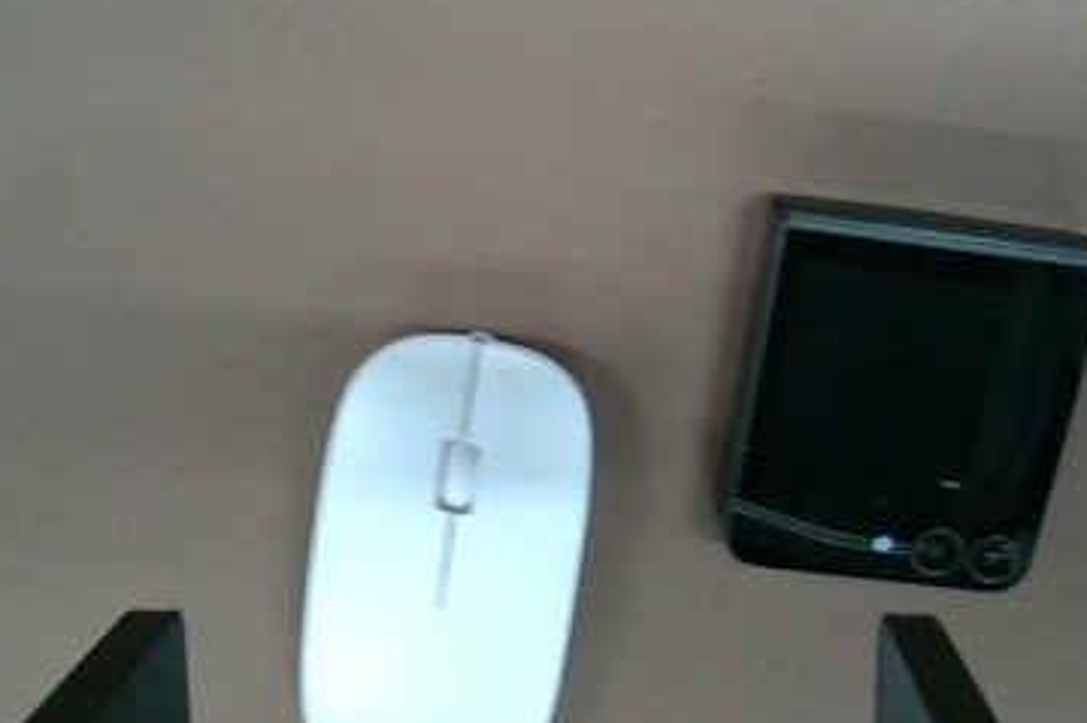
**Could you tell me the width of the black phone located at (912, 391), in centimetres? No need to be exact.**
7 centimetres

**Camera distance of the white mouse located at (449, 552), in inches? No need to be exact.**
10 inches

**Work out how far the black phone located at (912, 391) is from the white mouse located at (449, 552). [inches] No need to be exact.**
4 inches

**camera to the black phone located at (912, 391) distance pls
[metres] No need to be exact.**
0.25 metres

